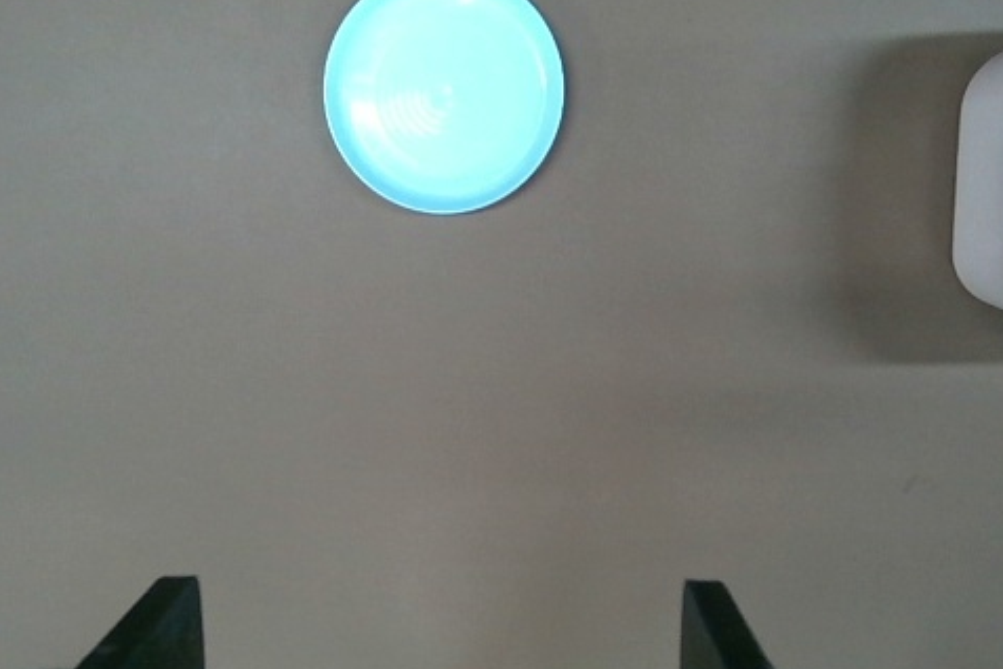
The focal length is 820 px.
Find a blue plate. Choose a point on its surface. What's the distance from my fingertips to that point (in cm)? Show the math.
Where the fingertips would meet: pixel (441, 626), depth ≈ 16.4 cm
Blue plate: pixel (446, 78), depth ≈ 63.2 cm
Ahead = object depth - fingertip depth = 63.2 - 16.4 = 46.8 cm
Right of the fingertips ≈ -2.5 cm
Down from the fingertips ≈ -24.8 cm
Distance = √(ahead² + right² + down²) = √(46.8² + (-2.5)² + (-24.8)²) = 53.0 cm
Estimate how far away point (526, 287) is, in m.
0.67
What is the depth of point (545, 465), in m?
0.69
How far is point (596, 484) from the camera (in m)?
0.69
